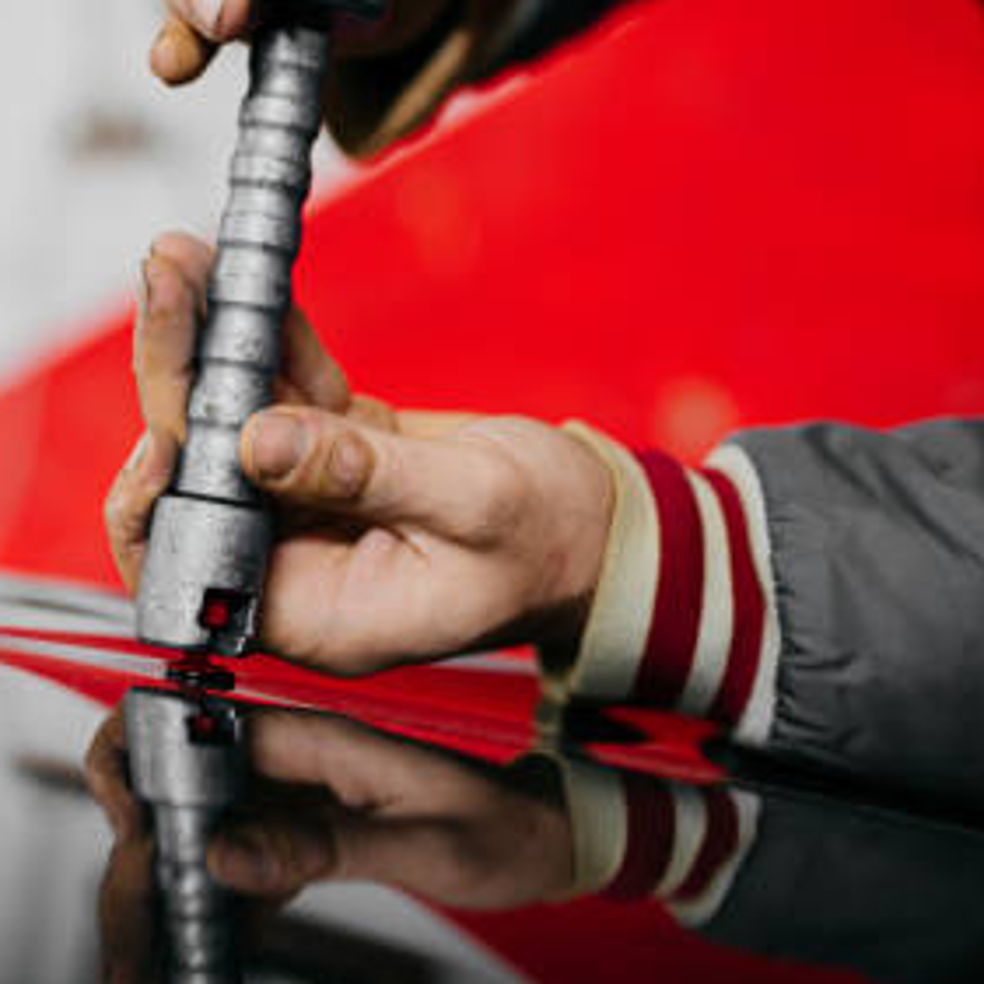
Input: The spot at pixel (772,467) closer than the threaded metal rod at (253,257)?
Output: No
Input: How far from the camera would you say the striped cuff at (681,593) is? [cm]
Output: The striped cuff at (681,593) is at a depth of 41.4 centimeters.
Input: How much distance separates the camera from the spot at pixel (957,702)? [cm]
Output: Measured from the camera, the spot at pixel (957,702) is 40.9 centimeters away.
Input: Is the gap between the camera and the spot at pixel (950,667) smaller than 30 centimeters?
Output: No
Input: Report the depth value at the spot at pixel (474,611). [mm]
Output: From the viewpoint of this photo, the spot at pixel (474,611) is 407 millimeters away.
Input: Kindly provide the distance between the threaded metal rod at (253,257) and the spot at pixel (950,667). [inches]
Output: The estimated distance from the spot at pixel (950,667) to the threaded metal rod at (253,257) is 7.9 inches.
